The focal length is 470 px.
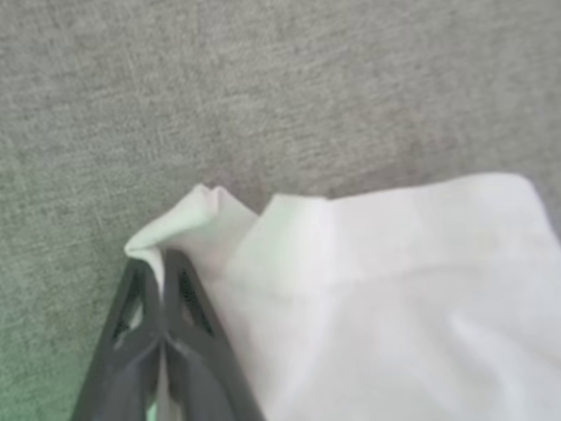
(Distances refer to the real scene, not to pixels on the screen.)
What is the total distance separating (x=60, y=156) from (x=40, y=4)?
0.032 metres

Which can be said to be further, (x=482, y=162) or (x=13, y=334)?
(x=482, y=162)

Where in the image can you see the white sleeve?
[416, 321]

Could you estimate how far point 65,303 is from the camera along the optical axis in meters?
0.094

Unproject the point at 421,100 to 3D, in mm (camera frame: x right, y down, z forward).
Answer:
(32, -26, 120)

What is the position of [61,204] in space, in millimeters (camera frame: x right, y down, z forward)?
(-46, -1, 92)

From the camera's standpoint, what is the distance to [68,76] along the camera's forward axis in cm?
9.1

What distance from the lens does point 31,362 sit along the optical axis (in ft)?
0.302

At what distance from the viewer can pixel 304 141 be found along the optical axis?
0.365ft

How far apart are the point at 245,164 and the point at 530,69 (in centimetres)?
7.5

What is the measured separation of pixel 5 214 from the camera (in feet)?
0.289

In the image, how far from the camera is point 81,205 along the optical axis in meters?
0.094

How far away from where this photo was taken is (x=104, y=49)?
0.093m

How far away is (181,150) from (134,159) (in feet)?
0.034

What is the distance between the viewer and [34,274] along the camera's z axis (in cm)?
9.1
